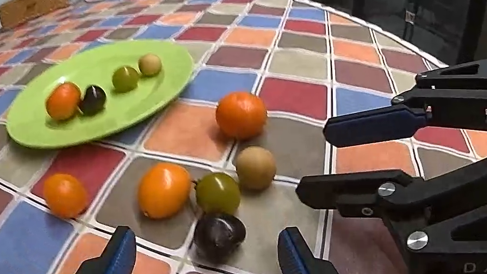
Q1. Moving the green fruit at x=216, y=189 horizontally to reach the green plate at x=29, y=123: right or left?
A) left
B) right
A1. A) left

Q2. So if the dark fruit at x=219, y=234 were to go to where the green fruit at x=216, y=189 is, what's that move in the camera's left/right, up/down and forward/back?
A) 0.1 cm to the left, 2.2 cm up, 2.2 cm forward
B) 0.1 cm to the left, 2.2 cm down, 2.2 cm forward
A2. A) 0.1 cm to the left, 2.2 cm up, 2.2 cm forward

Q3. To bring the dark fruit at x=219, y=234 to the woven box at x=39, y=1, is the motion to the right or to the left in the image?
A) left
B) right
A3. A) left

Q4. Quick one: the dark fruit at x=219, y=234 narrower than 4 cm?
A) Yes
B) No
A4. A) Yes

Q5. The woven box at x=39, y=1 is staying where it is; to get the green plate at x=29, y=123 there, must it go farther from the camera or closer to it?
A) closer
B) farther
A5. B) farther

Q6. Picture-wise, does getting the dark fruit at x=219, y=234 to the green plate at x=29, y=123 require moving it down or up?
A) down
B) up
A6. B) up

